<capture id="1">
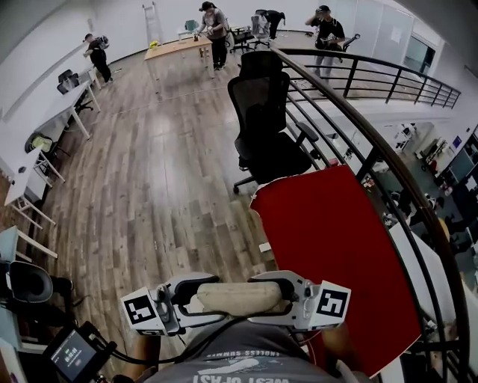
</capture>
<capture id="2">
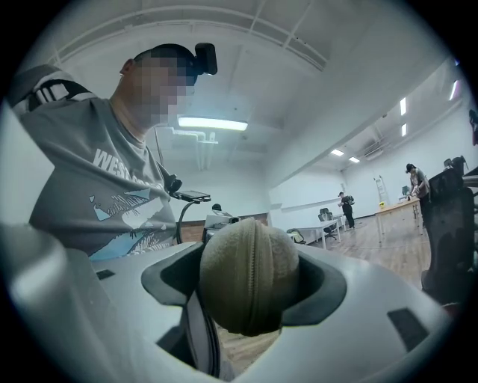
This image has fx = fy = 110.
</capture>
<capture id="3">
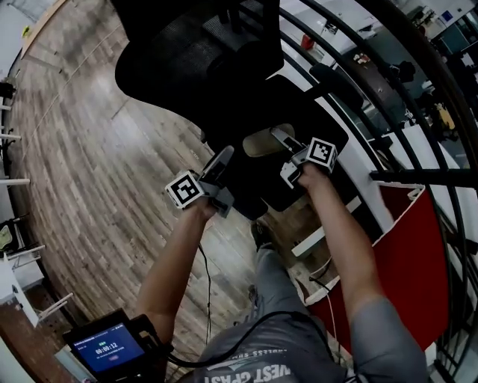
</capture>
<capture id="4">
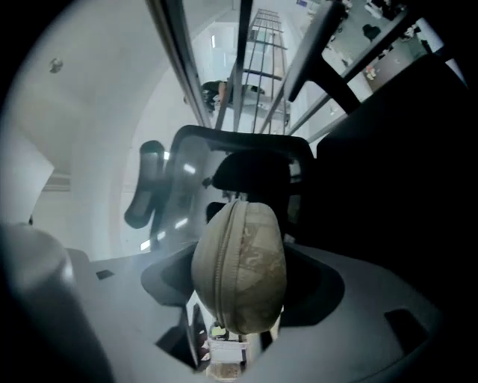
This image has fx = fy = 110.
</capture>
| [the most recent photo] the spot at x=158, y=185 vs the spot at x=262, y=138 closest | the spot at x=262, y=138 |
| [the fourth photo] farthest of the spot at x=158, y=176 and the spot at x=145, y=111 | the spot at x=145, y=111 |
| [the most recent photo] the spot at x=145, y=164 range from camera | 1.4 ft |
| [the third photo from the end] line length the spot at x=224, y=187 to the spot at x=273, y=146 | 6.1 ft |
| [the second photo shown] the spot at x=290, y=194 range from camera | 12.2 ft |
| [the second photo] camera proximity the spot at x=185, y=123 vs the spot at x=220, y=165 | the spot at x=185, y=123 |
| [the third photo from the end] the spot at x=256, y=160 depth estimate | 12.4 ft |
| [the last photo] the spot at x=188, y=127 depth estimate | 1.4 ft |
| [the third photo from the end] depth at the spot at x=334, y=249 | 8.2 ft |
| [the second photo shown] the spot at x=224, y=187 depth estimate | 10.6 ft |
